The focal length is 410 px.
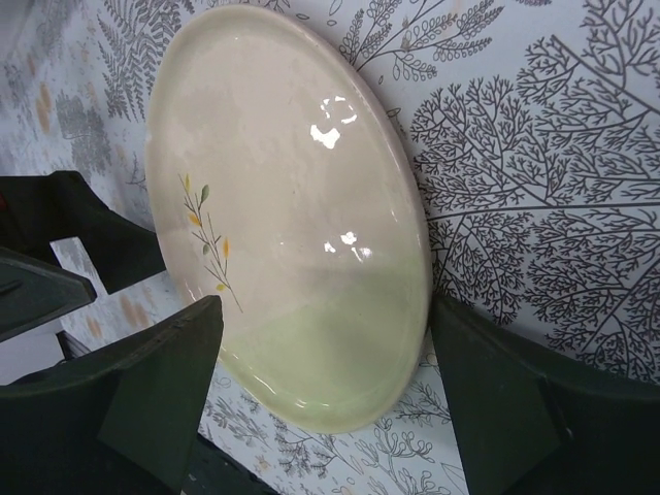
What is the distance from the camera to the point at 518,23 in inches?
4.19

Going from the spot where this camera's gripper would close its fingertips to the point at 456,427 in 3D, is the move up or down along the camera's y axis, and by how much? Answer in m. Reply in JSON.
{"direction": "down", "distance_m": 0.033}

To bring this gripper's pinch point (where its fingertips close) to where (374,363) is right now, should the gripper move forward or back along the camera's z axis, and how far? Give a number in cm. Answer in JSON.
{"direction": "forward", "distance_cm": 2.3}

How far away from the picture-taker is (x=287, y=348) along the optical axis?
0.22 m

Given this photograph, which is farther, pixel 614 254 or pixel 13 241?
pixel 13 241

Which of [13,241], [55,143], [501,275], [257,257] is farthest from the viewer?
[55,143]

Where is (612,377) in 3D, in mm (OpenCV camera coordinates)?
(52, 23, 74)

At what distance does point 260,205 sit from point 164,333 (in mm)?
103

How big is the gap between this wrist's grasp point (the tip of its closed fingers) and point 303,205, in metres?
0.05

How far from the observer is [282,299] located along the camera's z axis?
0.21m

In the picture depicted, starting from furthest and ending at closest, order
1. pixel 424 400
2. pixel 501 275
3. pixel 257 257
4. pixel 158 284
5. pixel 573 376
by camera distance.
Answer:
pixel 158 284 > pixel 257 257 > pixel 424 400 > pixel 501 275 > pixel 573 376

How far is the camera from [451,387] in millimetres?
125

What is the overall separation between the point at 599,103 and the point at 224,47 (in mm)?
147

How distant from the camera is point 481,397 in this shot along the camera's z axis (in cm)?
10.0

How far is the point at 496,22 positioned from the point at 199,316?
0.12 metres

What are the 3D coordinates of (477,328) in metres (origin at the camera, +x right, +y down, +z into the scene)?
(0.039, 0.020, 0.106)

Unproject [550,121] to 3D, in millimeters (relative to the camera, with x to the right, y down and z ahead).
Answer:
(59, -35, 108)

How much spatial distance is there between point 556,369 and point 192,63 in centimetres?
19.7

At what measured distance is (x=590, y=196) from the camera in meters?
0.11

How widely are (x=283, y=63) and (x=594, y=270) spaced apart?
0.13 metres

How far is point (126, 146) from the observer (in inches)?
12.21

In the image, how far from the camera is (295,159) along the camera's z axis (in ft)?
0.56

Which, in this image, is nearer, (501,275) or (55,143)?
(501,275)

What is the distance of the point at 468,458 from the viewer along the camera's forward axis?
110 millimetres

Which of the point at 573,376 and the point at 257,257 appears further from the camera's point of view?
the point at 257,257

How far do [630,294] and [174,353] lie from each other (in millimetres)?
121

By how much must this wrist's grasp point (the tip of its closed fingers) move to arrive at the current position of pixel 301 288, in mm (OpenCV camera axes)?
(-12, -2, 45)
